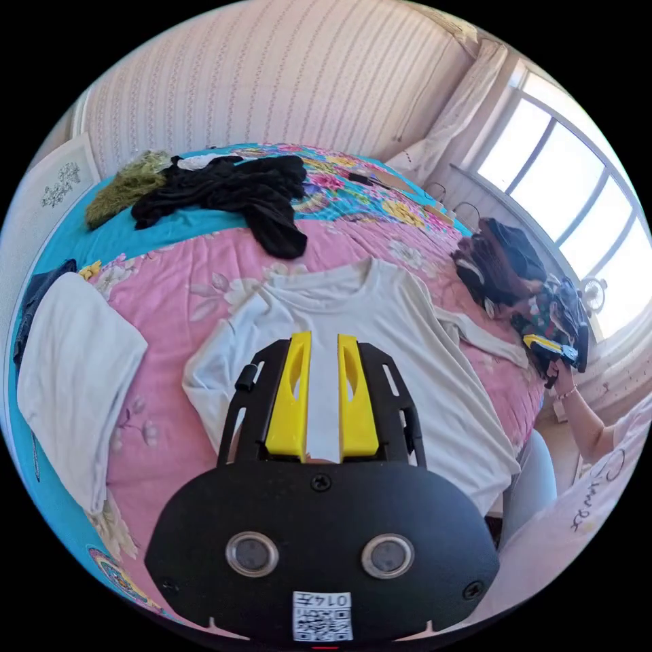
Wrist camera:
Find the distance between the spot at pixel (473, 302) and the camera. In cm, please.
50.0 cm
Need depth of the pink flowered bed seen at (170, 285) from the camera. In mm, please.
260 mm
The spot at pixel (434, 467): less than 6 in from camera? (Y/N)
N
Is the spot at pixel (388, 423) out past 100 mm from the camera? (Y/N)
N
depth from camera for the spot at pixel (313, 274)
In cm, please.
35.2 cm
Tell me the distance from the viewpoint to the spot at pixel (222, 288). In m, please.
0.283 m
